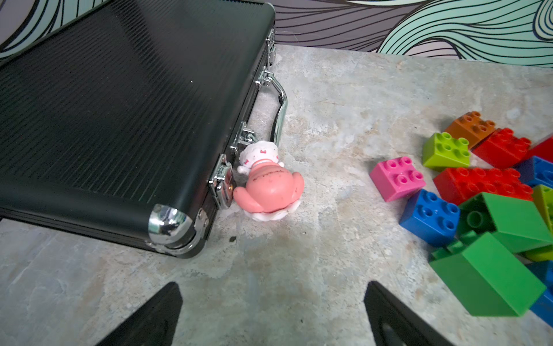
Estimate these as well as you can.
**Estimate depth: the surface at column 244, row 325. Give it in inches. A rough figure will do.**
5 inches.

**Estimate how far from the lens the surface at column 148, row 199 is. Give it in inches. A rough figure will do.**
About 4 inches from the camera.

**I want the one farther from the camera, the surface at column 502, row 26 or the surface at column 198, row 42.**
My answer is the surface at column 502, row 26.

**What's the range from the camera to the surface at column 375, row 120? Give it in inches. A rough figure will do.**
Approximately 9 inches.

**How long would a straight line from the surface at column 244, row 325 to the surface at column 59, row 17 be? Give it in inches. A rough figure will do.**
Roughly 16 inches.

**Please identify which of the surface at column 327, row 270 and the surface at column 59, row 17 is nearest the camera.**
The surface at column 327, row 270 sits closer.

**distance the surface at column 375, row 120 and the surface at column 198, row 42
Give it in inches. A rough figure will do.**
It's about 9 inches.

